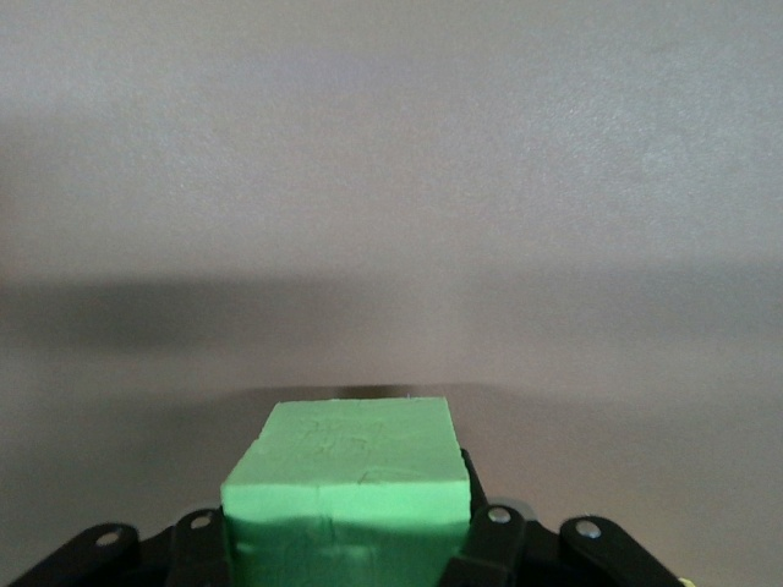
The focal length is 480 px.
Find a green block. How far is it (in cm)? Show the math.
Pixel: (349, 492)
Opposite edges: (222, 492), (469, 492)
Size in the image = 469 - 222 = 247 px
True size: about 5.7 cm
Depth = focal length * true size / size in the image = 480 * 5.7 / 247 = 11.1 cm
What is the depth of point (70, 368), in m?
0.205
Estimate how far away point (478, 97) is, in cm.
18.1
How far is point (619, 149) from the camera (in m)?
0.182
